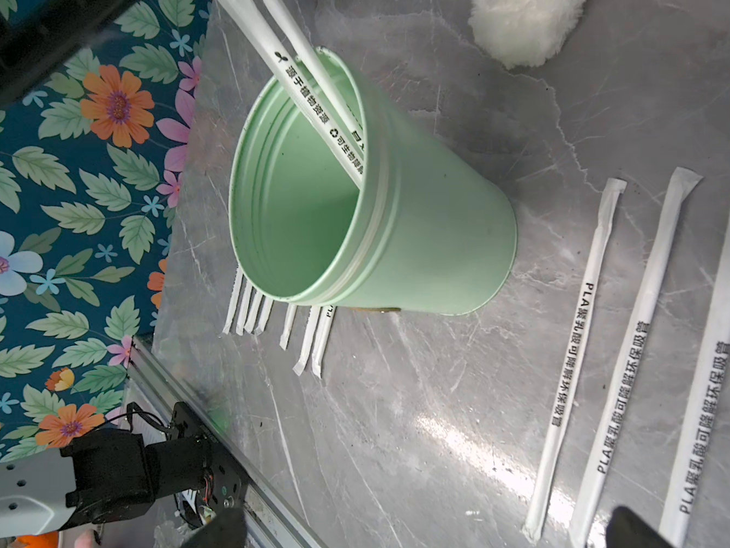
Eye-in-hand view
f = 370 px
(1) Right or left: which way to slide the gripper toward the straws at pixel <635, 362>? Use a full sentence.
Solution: In this image, the straws at pixel <635, 362> sits on the gripper's right.
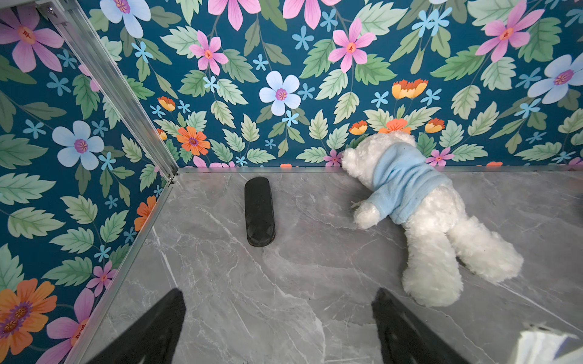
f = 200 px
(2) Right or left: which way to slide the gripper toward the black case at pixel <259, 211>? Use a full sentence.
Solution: In this image, the black case at pixel <259, 211> sits on the gripper's left.
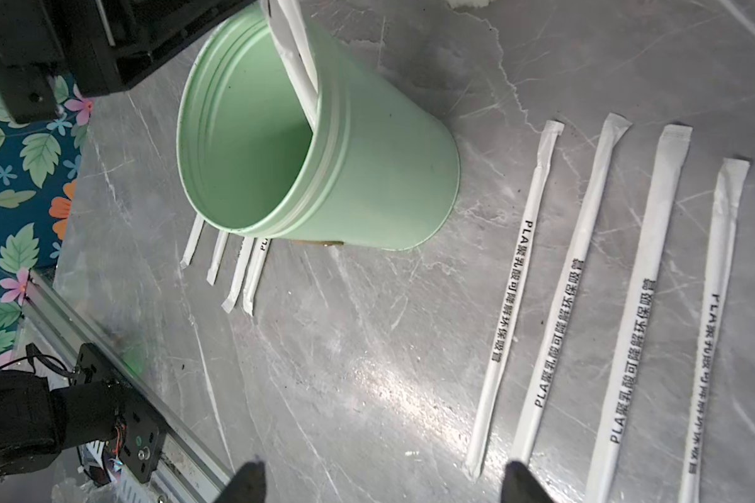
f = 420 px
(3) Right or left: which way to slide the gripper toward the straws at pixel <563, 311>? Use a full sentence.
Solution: In this image, the straws at pixel <563, 311> sits on the gripper's right.
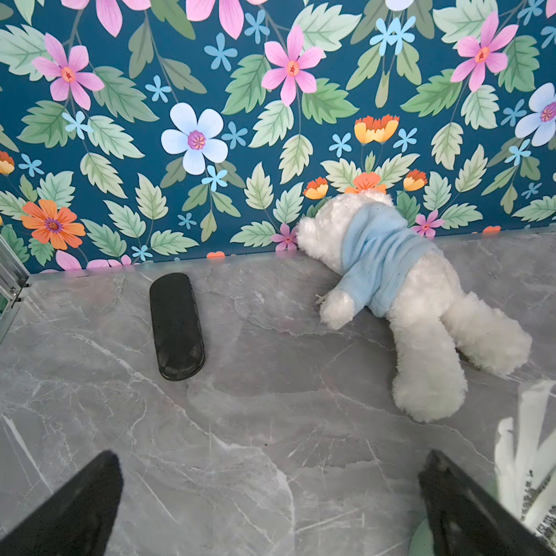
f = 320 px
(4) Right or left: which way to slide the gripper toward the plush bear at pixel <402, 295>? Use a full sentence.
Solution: In this image, the plush bear at pixel <402, 295> sits on the gripper's right.
